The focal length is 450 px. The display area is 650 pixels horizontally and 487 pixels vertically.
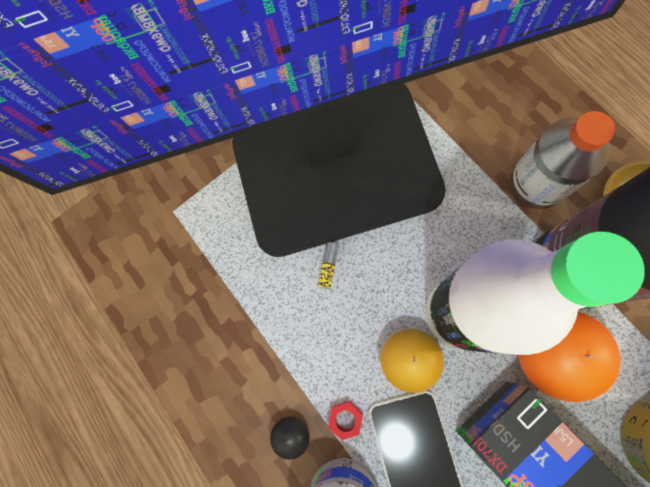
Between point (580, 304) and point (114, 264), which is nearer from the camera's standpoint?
point (580, 304)

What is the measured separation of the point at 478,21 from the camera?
0.33m

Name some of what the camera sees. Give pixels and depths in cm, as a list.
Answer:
- battery [328, 265]: 49.2 cm
- ball [289, 438]: 43.6 cm
- bottle [562, 159]: 40.3 cm

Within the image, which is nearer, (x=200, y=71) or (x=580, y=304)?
(x=580, y=304)

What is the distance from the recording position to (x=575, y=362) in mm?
390

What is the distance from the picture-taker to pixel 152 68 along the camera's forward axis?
0.928 ft

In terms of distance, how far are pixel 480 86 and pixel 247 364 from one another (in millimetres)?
418

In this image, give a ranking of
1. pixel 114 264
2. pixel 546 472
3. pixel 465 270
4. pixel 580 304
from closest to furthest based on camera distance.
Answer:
pixel 580 304
pixel 465 270
pixel 546 472
pixel 114 264

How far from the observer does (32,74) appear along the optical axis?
0.26 meters

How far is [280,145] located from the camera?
533 millimetres

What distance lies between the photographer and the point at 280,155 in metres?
0.53

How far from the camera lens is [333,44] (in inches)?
12.27

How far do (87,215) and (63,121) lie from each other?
0.27 meters

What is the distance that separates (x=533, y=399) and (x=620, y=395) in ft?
0.41

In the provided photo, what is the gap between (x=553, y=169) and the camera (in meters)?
0.41

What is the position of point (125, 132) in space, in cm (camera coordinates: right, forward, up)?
(-15.1, 34.0, 8.4)

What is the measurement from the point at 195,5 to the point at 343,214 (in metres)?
0.29

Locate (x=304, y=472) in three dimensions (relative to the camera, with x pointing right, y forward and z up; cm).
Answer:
(-2.2, 46.5, -23.5)
